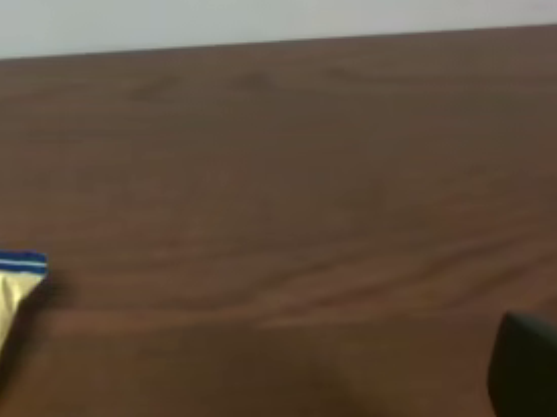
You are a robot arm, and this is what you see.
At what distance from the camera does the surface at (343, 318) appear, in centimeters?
33.1 cm
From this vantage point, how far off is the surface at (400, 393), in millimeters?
299 mm
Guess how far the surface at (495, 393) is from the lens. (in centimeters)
10.6 cm
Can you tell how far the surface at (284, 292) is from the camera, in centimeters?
34.3 cm
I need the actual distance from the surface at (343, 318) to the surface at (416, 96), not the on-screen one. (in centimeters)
24.7 cm
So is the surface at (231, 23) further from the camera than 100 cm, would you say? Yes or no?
No
